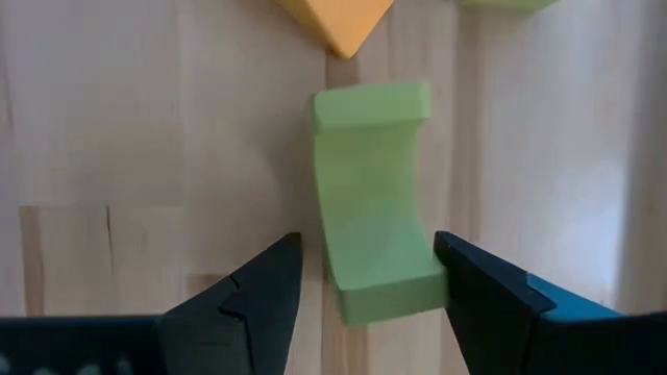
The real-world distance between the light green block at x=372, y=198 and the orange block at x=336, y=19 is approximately 0.05 m.
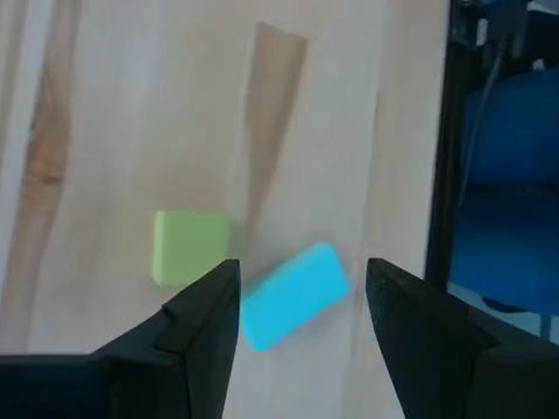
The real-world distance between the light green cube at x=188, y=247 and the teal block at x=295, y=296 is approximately 0.06 m.
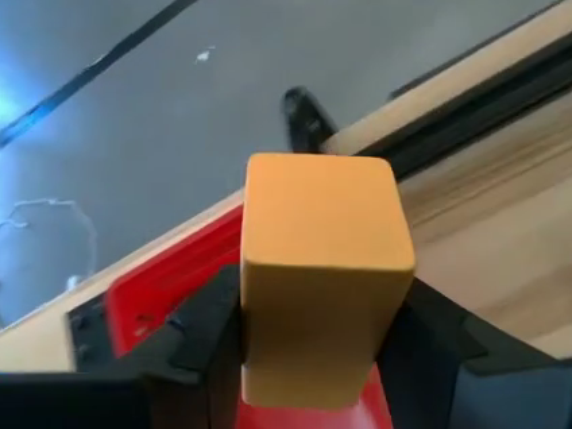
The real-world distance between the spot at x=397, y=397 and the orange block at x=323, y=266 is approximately 0.03 m.
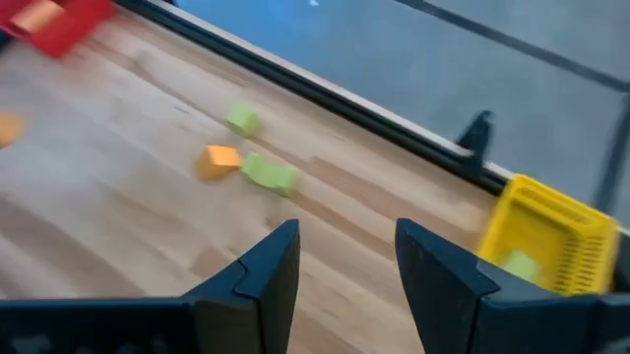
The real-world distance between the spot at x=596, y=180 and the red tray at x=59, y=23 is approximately 1.83 m.
